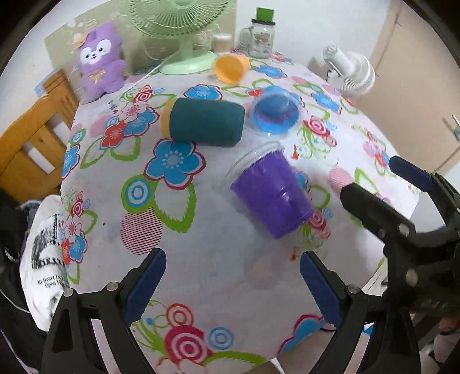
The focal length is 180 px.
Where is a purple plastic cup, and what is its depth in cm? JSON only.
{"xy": [262, 178], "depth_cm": 15.5}
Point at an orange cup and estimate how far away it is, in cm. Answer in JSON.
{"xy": [230, 68], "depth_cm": 30.3}
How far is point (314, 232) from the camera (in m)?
0.20
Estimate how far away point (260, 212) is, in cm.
16.9
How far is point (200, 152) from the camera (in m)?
0.24
